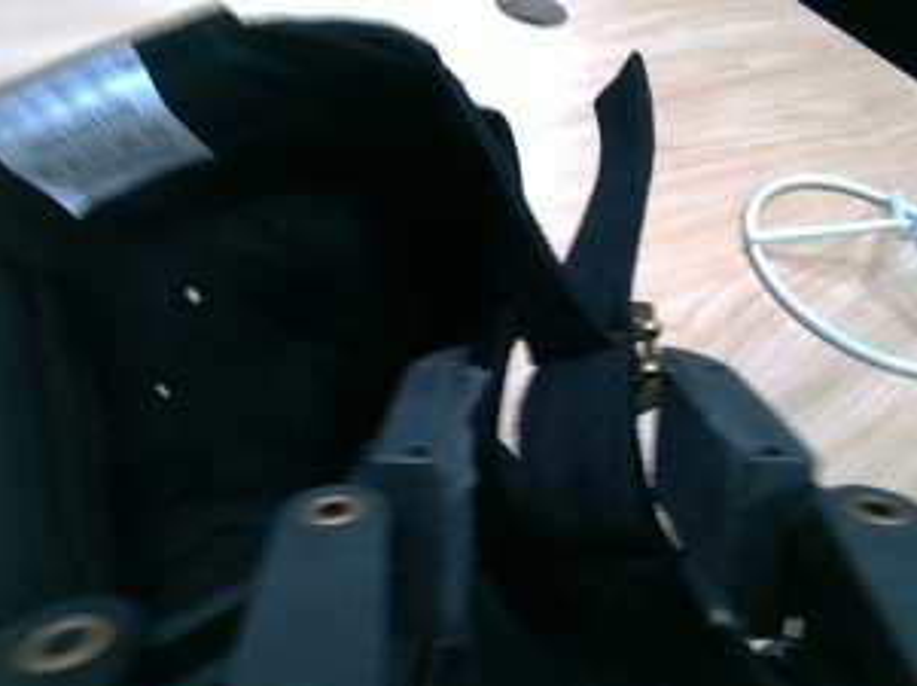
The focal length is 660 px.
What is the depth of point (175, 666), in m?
0.060
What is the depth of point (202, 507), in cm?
18.6
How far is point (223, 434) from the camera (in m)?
0.184
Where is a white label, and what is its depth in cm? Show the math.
Position in the image: (92, 144)
Edge pixels: (59, 70), (115, 196)
Span in the image = sqrt((115 - 59)**2 + (196 - 70)**2) = 138 px
True span ~ 2.6 cm
Distance from the camera = focal length * true span / span in the image = 660 * 2.6 / 138 = 12.4 cm
